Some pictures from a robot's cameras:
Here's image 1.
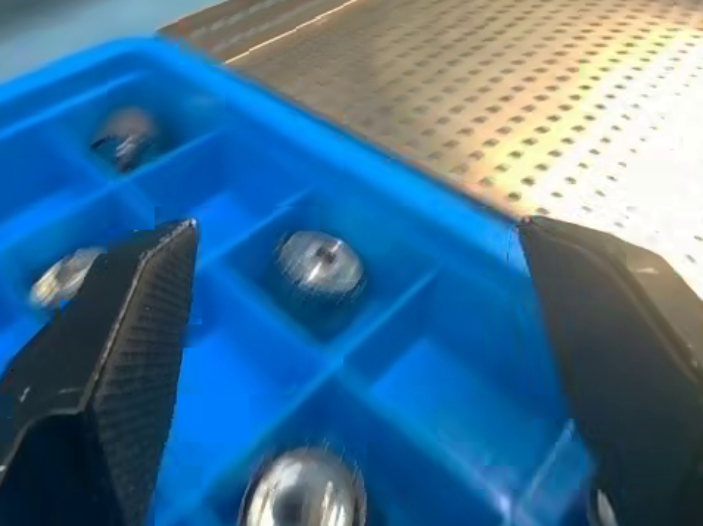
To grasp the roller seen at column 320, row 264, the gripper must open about 3.1 cm.
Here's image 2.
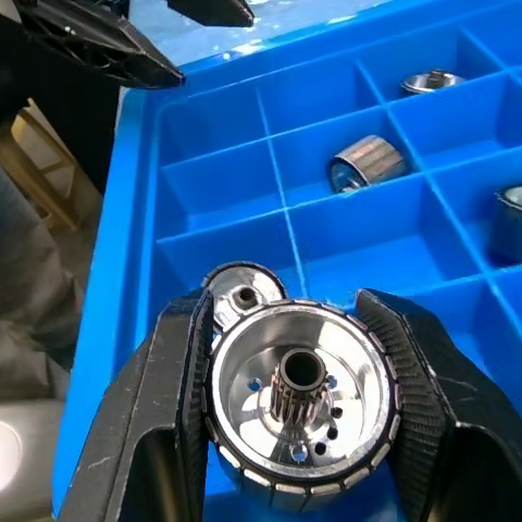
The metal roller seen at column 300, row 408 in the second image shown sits 7.3 cm from the camera.
